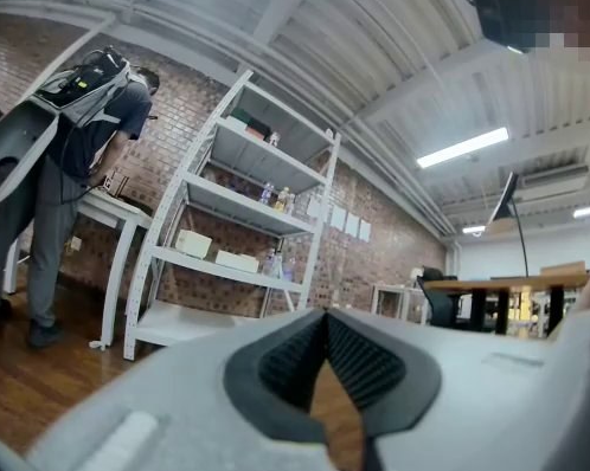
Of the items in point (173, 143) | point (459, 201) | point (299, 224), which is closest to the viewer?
point (299, 224)

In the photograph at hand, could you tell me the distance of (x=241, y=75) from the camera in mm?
1584

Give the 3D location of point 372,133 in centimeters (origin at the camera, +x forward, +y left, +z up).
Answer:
(184.7, -93.1, 125.0)

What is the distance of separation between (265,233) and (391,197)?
2329 mm

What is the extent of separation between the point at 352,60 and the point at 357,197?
1.71m

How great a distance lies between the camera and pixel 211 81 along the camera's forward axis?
4.710 ft

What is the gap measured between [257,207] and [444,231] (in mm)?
4936

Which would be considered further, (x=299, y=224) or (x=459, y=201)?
(x=459, y=201)

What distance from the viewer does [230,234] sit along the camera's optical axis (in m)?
1.51

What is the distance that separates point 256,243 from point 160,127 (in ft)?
4.47

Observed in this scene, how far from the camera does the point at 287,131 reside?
1.43 metres

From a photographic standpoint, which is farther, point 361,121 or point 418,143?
point 418,143

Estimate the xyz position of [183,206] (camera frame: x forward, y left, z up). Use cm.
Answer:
(131.2, 89.5, 21.8)

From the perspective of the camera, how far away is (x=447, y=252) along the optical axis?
404.5 centimetres

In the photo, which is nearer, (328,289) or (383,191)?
(328,289)

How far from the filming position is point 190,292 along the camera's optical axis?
4.307 ft

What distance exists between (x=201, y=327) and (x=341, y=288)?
1.57 meters

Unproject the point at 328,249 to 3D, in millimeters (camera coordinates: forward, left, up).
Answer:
(2039, -389, -161)

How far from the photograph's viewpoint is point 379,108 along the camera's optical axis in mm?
1606

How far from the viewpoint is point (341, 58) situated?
138.4 cm

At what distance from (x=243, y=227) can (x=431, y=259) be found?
4.17 meters

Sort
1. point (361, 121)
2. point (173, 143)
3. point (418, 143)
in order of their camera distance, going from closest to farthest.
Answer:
point (173, 143) → point (361, 121) → point (418, 143)

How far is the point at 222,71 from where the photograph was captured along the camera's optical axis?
1493 millimetres
